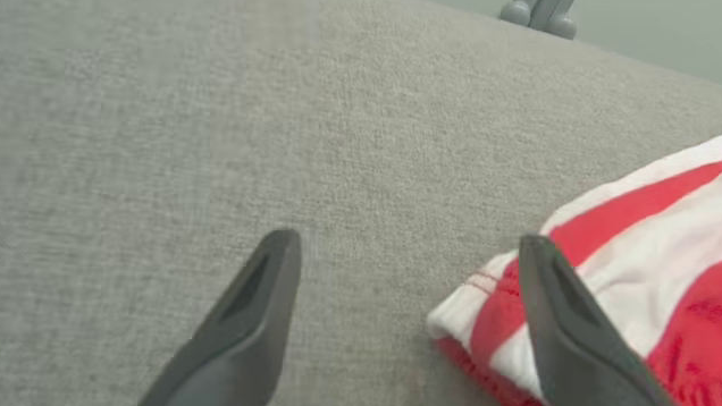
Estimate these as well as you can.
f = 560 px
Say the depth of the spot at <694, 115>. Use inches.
11
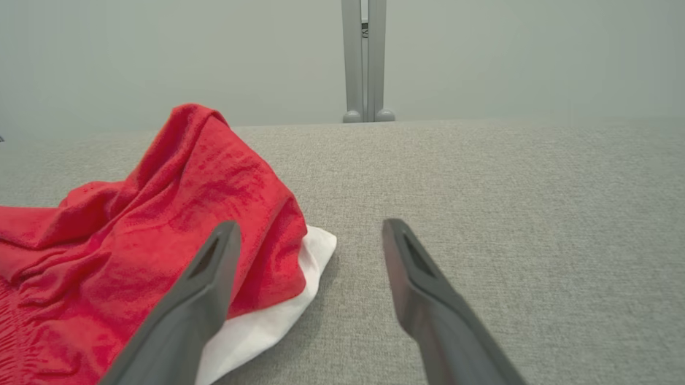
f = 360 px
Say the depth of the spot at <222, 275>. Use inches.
3
